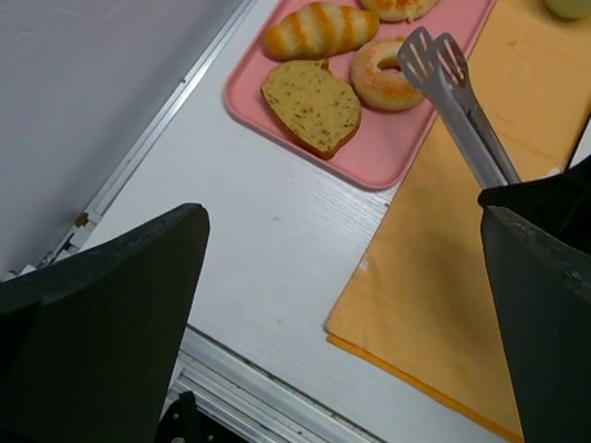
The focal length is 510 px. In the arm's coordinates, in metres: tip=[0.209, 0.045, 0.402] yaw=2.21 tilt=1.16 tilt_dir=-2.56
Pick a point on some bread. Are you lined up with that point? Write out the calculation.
Bread: at (314, 104)
Spot straight below the gripper: (305, 277)
Gap right in the picture ≈ 0.002 m
Gap up in the picture ≈ 0.180 m
Picture right, in the arm's axes = (cos(yaw), sin(yaw)) = (cos(2.21), sin(2.21)) = (-0.597, 0.803)
Picture up, in the arm's axes = (-sin(yaw), cos(yaw)) = (-0.803, -0.597)
Move = gap right * picture right + gap up * picture up = 0.002 * (-0.597, 0.803) + 0.180 * (-0.803, -0.597) = (-0.146, -0.106) m
New position = tip + move = (0.209, 0.045) + (-0.146, -0.106) = (0.063, -0.061) m
Distance to move = sqrt((-0.146)^2 + (-0.106)^2) = 0.180 m
Lined up (within 0.02 m)? 0.180 >= 0.02, so no
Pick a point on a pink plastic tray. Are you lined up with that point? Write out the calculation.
Pink plastic tray: at (374, 161)
Spot straight below the gripper: (305, 277)
Gap right in the picture ≈ 0.071 m
Gap up in the picture ≈ 0.126 m
Picture right, in the arm's axes = (cos(yaw), sin(yaw)) = (cos(2.21), sin(2.21)) = (-0.597, 0.803)
Picture up, in the arm's axes = (-sin(yaw), cos(yaw)) = (-0.803, -0.597)
Move = gap right * picture right + gap up * picture up = 0.071 * (-0.597, 0.803) + 0.126 * (-0.803, -0.597) = (-0.144, -0.018) m
New position = tip + move = (0.209, 0.045) + (-0.144, -0.018) = (0.065, 0.027) m
Distance to move = sqrt((-0.144)^2 + (-0.018)^2) = 0.145 m
Lined up (within 0.02 m)? 0.145 >= 0.02, so no
